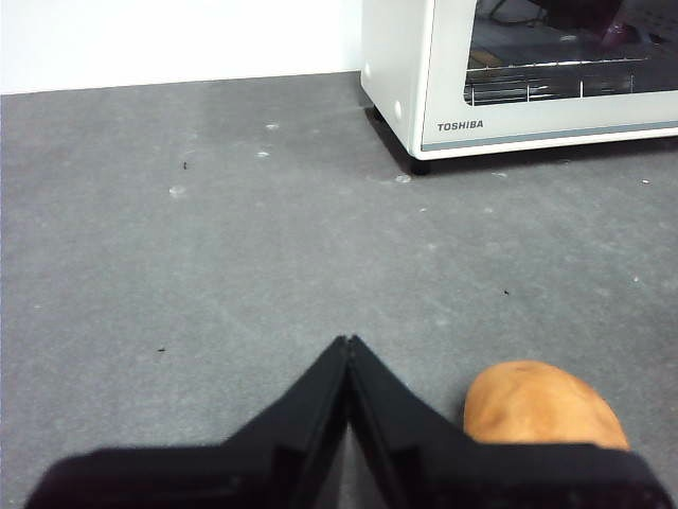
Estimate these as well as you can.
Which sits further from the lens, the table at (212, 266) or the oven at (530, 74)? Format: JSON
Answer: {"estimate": "oven"}
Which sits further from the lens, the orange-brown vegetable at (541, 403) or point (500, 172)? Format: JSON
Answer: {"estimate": "point (500, 172)"}
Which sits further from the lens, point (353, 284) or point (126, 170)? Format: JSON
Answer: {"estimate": "point (126, 170)"}
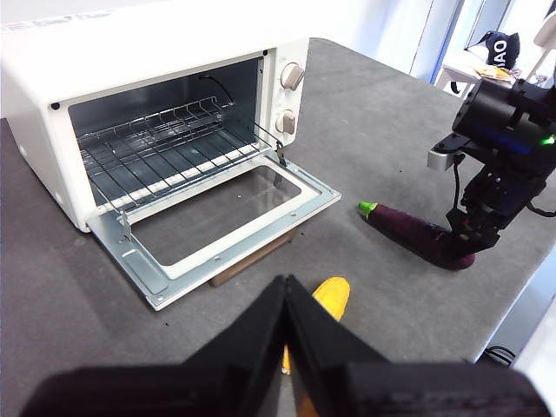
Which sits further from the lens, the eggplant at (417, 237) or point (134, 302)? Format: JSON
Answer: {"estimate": "eggplant at (417, 237)"}
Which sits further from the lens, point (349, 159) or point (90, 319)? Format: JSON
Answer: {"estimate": "point (349, 159)"}
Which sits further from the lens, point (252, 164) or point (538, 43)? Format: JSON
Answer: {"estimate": "point (538, 43)"}
